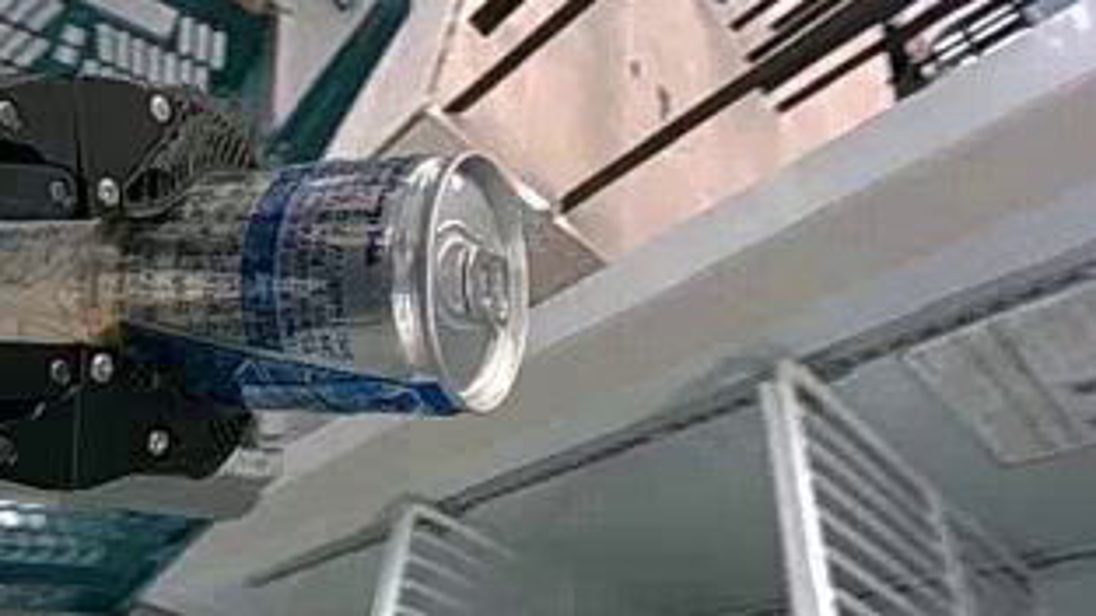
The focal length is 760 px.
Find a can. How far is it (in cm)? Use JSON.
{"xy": [316, 288], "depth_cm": 14.4}
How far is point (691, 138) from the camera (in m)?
1.975
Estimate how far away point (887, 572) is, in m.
0.365
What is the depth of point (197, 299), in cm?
15.5
